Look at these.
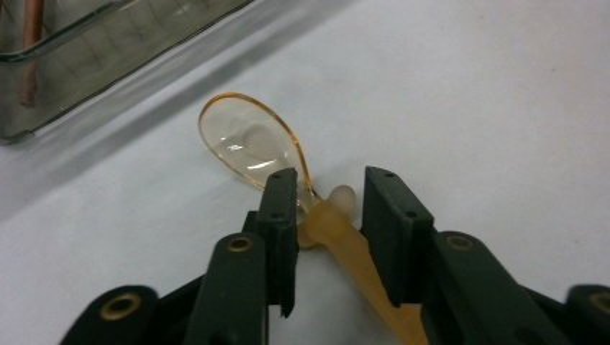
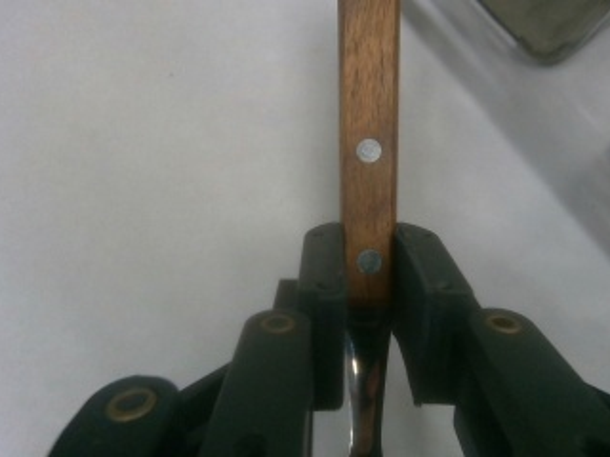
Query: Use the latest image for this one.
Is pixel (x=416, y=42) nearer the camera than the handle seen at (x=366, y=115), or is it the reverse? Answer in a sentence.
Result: I'd say the handle seen at (x=366, y=115).
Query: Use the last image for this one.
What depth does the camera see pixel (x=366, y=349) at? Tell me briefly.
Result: About 8.6 cm.
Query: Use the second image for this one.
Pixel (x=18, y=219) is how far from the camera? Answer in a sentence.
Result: The depth is 14.4 cm.
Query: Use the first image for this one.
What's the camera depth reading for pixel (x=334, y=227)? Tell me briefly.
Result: Estimated at 9.2 cm.
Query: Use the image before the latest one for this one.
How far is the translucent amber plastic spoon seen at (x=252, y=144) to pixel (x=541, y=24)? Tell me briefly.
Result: roughly 12.8 cm
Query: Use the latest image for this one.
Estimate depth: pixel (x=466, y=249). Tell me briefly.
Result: Approximately 12.8 cm.
